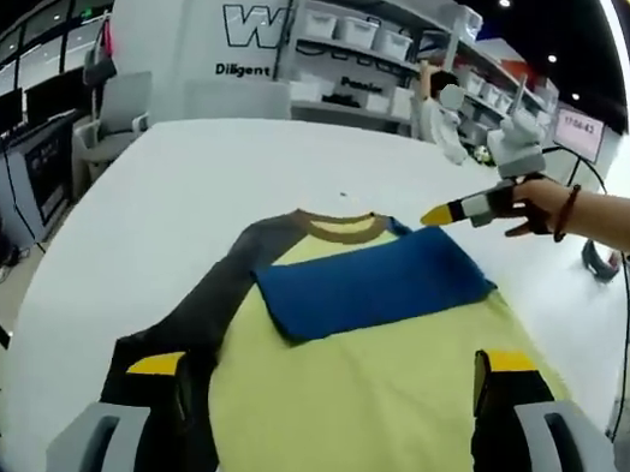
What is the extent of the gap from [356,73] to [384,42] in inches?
27.03

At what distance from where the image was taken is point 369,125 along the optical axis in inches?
102.57

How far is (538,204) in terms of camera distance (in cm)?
20.2

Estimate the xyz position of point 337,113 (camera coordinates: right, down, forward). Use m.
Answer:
(0.215, -1.260, 2.404)

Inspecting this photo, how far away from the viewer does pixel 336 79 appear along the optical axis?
2326mm

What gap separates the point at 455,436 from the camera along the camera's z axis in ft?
0.449

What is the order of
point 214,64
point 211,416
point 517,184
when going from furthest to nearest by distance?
1. point 214,64
2. point 517,184
3. point 211,416

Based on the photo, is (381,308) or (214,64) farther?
(214,64)

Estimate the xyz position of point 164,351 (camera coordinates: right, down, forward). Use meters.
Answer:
(-0.098, 0.073, 0.131)

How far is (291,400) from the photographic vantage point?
0.159m

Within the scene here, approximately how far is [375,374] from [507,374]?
0.140 metres

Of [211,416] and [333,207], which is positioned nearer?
[211,416]

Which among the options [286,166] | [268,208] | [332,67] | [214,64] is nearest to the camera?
[268,208]

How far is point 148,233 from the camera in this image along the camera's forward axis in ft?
0.911

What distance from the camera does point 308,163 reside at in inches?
21.20

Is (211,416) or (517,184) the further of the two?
(517,184)

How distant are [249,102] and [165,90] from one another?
60.33 inches

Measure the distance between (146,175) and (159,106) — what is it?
2.068 m

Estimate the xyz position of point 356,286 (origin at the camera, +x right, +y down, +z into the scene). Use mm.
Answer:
(43, 53, 261)

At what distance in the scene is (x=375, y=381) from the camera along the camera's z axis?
0.593 feet

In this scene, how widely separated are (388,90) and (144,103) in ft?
7.325

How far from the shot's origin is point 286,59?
1596 millimetres

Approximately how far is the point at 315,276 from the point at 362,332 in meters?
0.076
